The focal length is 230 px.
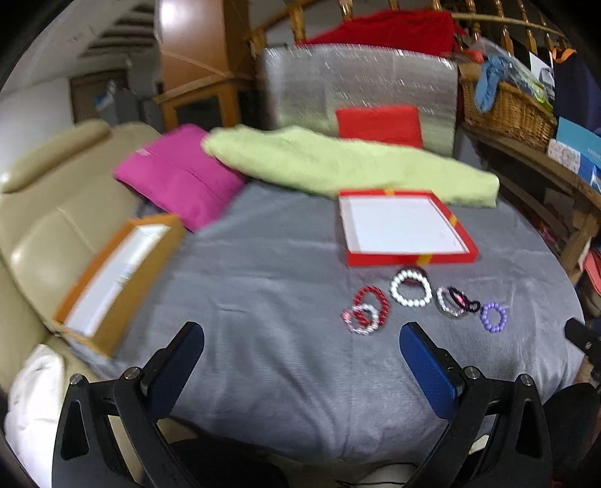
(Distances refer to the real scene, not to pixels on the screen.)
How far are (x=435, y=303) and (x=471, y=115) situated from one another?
922 mm

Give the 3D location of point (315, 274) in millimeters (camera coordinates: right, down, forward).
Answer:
(26, 28, 381)

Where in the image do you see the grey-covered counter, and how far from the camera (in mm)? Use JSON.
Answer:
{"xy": [263, 300], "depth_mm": 343}

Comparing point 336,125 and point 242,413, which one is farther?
point 336,125

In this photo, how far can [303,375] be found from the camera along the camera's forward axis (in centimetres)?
25.4

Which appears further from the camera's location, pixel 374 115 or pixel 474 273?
pixel 374 115

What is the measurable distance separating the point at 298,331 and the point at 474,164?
134.3 centimetres

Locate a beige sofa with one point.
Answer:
(49, 210)

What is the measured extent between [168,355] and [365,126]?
1141 millimetres

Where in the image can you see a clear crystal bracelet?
(449, 304)

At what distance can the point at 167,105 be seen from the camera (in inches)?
32.87

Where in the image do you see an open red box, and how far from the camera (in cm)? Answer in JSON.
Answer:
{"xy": [406, 229], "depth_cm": 45.2}

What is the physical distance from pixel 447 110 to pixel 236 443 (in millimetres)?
1384

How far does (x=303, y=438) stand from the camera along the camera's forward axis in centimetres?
20.3

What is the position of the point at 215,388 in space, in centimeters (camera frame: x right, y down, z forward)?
(-10.9, 17.0, 25.0)

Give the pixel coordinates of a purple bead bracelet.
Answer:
(495, 317)

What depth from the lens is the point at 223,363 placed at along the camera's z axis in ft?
0.894

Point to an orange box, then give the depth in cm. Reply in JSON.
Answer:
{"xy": [113, 278], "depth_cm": 39.4}

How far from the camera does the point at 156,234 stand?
50.0 centimetres

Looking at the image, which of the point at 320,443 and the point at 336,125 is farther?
the point at 336,125

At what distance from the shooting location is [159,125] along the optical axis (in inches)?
133.41

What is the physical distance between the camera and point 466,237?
1.275ft

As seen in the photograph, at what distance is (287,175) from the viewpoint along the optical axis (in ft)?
1.910
